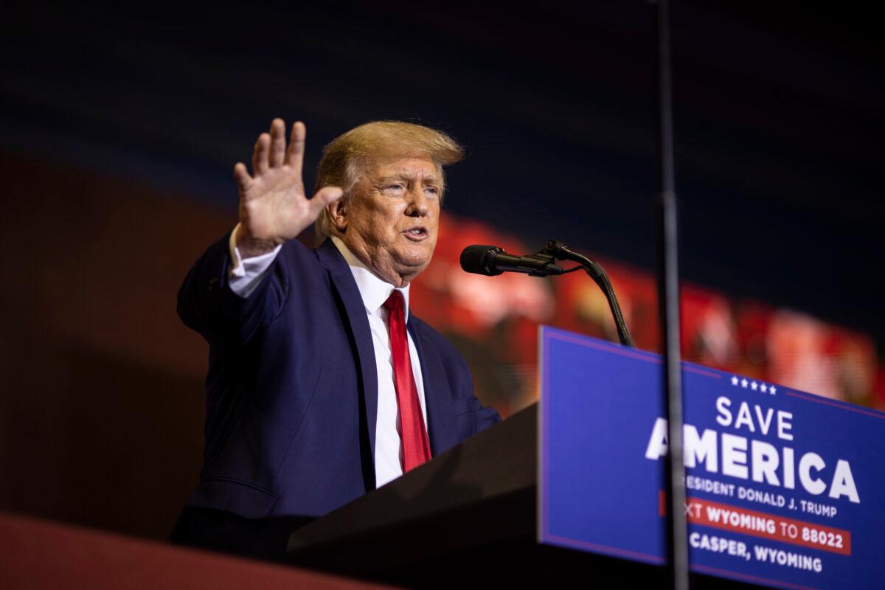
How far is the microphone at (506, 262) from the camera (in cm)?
870.4
